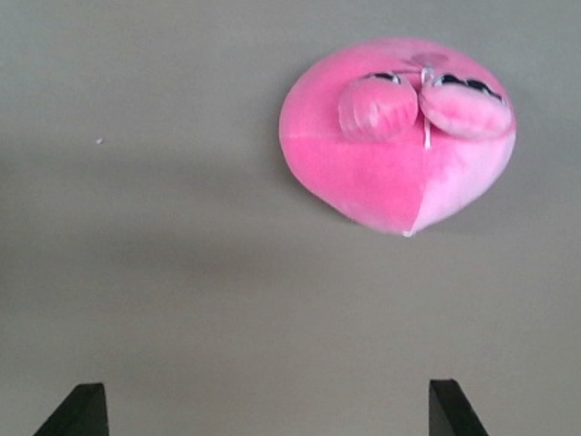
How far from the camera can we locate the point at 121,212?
53.7cm

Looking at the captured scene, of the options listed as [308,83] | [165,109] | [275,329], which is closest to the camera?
[308,83]

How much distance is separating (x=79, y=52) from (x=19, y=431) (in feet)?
1.307

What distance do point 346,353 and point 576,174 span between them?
0.283 m

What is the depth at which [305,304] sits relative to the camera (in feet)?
1.796

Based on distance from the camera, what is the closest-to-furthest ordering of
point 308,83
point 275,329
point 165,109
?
point 308,83, point 165,109, point 275,329

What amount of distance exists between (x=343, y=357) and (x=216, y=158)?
0.236 metres

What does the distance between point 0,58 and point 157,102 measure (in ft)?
0.505

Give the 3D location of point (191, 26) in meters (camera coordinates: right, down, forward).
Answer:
(-0.092, -0.178, 0.499)

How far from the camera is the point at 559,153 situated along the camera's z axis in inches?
19.88

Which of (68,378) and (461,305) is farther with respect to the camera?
(68,378)

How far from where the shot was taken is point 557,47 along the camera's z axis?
19.12 inches

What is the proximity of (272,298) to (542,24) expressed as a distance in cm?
36.2

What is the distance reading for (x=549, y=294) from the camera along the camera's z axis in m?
0.533

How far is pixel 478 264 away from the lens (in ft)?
1.740

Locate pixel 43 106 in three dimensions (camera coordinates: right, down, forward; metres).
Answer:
(-0.236, -0.107, 0.520)

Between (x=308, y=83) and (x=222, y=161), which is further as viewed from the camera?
(x=222, y=161)

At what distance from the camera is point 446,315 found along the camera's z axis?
542 millimetres

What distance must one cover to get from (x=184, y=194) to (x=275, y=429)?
26.2 cm

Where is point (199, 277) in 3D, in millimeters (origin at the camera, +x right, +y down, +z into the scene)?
(-90, 58, 547)

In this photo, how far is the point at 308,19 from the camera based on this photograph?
0.492 m

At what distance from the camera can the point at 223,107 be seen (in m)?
0.512
